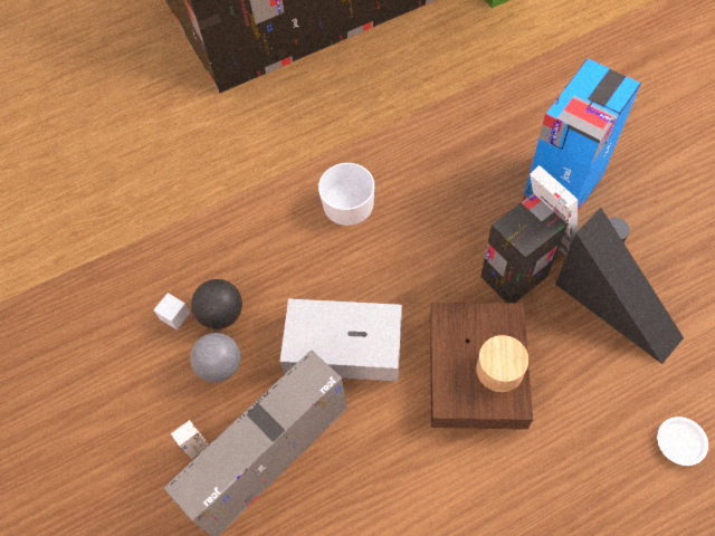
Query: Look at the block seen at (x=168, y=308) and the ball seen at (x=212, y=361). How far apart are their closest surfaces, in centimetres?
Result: 4.4
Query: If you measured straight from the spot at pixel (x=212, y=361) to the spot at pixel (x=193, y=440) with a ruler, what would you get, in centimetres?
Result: 8.4
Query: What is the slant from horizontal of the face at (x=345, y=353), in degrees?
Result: 0
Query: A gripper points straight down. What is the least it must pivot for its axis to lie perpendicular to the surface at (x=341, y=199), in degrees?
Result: 0
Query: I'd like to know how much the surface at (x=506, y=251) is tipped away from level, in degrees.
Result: 90
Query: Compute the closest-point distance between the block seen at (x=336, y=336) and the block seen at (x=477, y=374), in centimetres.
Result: 3.2
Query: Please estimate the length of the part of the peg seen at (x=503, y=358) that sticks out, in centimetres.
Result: 3.4
